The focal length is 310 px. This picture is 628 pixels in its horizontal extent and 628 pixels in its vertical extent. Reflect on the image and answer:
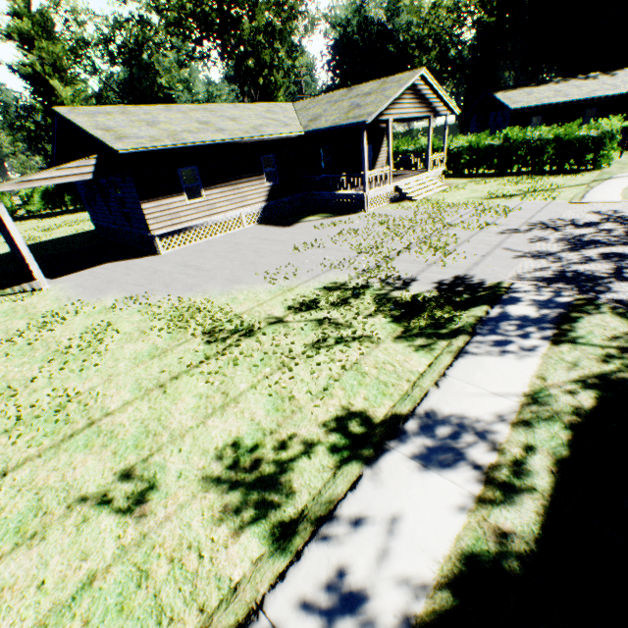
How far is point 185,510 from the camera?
3.89m

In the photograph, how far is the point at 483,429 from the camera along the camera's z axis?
4289mm

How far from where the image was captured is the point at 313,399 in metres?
5.31

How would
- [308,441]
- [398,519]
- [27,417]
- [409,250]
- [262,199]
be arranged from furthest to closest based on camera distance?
[262,199], [409,250], [27,417], [308,441], [398,519]

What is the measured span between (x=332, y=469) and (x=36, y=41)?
4852cm

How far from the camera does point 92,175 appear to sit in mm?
12484

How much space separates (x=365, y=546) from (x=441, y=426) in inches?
74.9

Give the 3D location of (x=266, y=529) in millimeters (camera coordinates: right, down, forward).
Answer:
(-544, 2461, 3588)

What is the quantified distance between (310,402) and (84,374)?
5183 mm

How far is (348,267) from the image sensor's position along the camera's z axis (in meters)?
10.5

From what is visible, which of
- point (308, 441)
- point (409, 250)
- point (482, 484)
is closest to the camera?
point (482, 484)

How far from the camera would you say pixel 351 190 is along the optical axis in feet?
59.3

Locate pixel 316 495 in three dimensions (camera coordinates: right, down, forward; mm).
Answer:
(30, 2211, 3834)

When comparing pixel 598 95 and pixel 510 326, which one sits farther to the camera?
pixel 598 95

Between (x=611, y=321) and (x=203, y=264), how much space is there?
41.2ft

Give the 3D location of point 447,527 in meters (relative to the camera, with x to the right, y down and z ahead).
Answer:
(1.41, 2.24, 3.29)

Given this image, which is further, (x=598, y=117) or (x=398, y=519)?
(x=598, y=117)

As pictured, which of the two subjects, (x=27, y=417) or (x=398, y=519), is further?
(x=27, y=417)

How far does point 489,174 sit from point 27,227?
141ft

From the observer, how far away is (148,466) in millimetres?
4531

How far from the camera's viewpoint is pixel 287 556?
3.23m

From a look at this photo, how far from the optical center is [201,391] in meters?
5.87

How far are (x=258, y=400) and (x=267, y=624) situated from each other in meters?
2.99
